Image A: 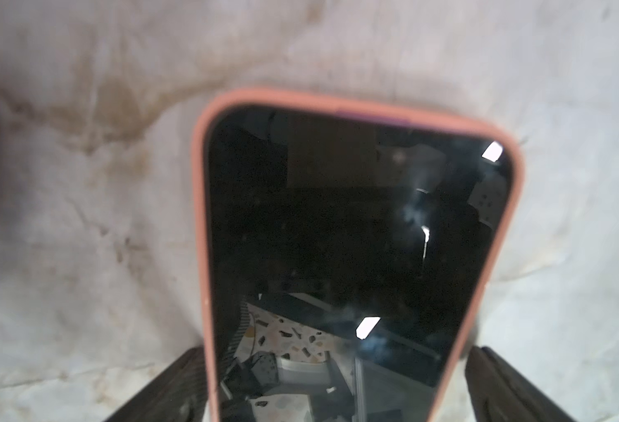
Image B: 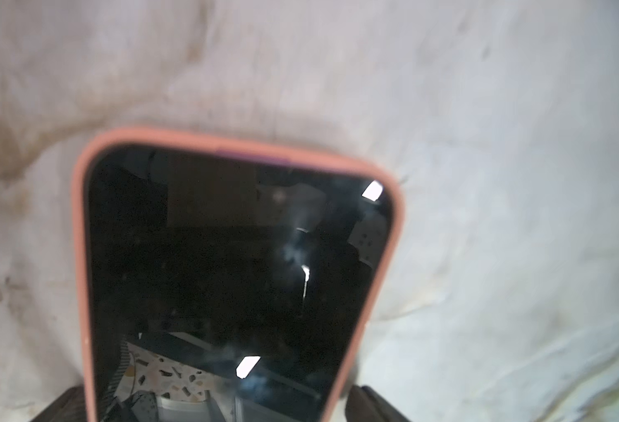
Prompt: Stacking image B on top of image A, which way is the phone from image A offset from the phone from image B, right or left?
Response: right

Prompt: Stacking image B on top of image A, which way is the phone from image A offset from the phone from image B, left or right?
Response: right

